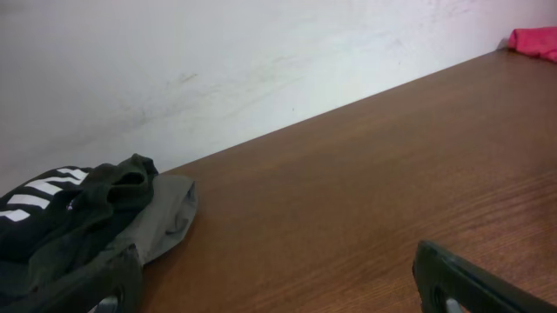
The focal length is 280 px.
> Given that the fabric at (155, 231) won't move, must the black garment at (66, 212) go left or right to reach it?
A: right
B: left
A
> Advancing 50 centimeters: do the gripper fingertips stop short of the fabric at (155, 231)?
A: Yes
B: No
B
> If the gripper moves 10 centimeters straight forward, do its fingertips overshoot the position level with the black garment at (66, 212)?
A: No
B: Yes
A
